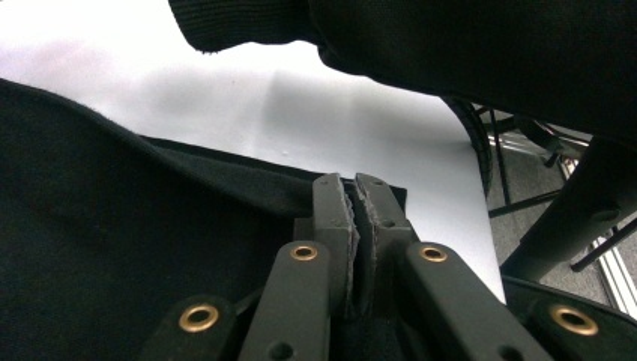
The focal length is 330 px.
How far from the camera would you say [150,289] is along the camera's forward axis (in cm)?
13.1

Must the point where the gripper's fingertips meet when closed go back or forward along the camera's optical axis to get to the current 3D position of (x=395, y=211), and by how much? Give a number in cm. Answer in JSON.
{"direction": "back", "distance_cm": 2.4}

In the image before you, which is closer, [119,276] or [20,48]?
[119,276]

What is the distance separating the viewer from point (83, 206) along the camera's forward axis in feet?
0.48

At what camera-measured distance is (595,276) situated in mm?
1011

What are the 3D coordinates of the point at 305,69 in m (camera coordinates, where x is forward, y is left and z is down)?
(0.238, 0.009, -0.081)

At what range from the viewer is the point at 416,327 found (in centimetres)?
6.8

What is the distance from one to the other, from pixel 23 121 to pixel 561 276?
1.25 meters

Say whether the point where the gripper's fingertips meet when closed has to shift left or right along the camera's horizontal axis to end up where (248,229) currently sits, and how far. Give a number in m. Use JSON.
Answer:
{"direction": "left", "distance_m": 0.042}

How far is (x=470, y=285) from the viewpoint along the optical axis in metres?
0.06

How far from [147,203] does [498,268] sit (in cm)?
17.7

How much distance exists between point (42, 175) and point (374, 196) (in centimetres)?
15.5

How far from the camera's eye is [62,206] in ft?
0.48

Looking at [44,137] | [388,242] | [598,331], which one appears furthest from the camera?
[44,137]

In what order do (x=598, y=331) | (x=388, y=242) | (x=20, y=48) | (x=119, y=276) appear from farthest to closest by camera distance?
(x=20, y=48), (x=119, y=276), (x=388, y=242), (x=598, y=331)

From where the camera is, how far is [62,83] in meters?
0.19

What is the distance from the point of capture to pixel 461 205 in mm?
189

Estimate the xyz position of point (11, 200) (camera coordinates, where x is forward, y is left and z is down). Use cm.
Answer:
(14.5, 13.7, 0.9)

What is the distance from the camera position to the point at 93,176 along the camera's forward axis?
0.15 meters

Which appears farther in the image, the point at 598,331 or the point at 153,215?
the point at 153,215

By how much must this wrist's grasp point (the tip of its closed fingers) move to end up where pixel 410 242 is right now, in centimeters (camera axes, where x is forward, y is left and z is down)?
(-3.2, -1.4, 0.8)

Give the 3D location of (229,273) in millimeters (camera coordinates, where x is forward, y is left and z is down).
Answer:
(129, 36, 37)

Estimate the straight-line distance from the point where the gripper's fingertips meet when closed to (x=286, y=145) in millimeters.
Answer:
90

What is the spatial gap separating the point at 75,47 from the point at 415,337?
0.26 meters

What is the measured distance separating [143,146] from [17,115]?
6.8cm

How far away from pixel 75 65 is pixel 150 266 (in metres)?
0.15

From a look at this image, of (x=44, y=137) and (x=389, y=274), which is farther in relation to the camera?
(x=44, y=137)
